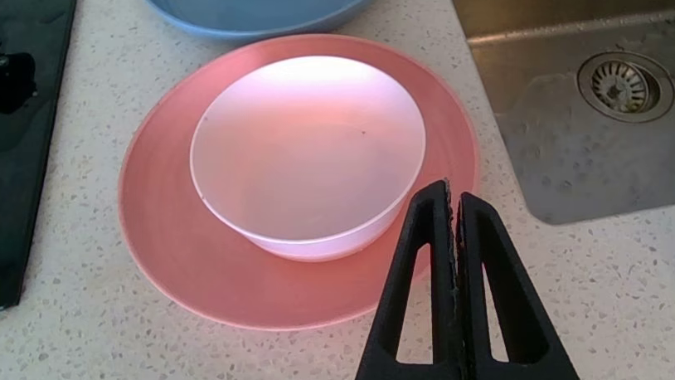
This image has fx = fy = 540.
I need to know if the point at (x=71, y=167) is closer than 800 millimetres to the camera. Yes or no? Yes.
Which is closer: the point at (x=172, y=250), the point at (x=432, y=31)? The point at (x=172, y=250).
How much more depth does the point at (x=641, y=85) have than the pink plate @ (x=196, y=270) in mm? Roughly 356 millimetres.
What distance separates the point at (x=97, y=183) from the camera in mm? Roughly 361 millimetres.
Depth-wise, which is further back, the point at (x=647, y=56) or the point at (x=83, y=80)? The point at (x=647, y=56).
